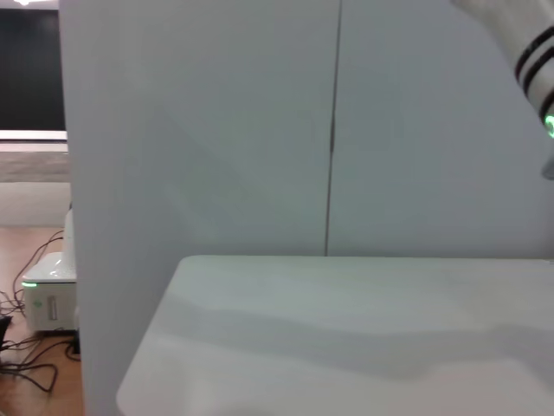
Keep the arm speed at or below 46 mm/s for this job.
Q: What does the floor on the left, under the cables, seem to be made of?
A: Wood or wood-effect flooring
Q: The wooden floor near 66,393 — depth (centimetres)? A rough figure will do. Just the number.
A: 155
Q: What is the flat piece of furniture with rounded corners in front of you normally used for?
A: It is a table, normally used for putting things on or working at.
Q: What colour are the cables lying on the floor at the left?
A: The cables are black.
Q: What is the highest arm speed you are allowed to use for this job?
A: 46 mm/s
